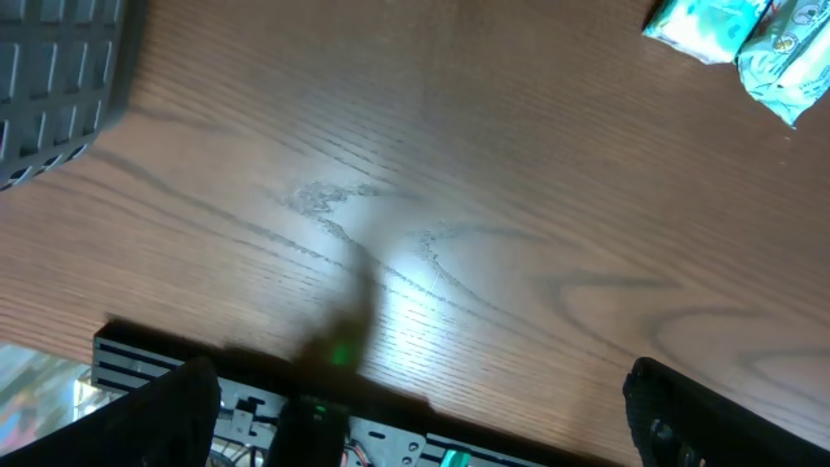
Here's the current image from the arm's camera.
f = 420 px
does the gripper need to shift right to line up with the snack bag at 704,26 Yep.
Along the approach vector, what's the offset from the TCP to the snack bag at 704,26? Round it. 8 inches forward.
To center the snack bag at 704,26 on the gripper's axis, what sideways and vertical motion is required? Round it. 7 inches right and 3 inches up.
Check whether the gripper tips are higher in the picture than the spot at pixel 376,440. Yep.
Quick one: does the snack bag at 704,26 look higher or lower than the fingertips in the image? Higher.
